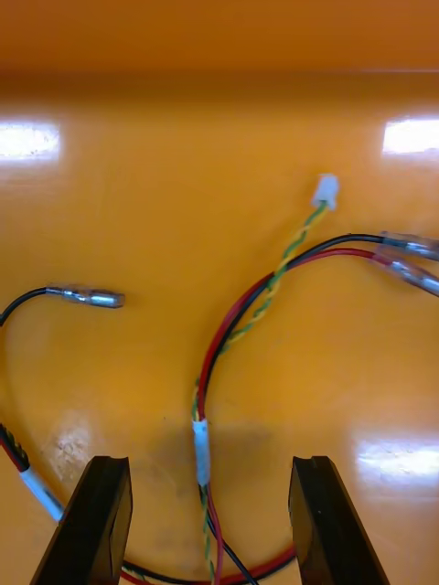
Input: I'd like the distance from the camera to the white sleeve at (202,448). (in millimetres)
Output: Its depth is about 117 mm.
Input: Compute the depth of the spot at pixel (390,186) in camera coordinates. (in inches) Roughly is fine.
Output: It's about 4 in away.
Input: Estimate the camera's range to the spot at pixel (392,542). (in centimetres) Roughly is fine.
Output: About 13 cm.
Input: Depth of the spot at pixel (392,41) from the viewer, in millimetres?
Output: 81 mm.
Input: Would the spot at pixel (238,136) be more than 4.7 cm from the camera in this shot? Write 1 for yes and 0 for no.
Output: 1
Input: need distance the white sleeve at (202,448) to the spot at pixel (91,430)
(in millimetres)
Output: Around 38 mm, point to point.
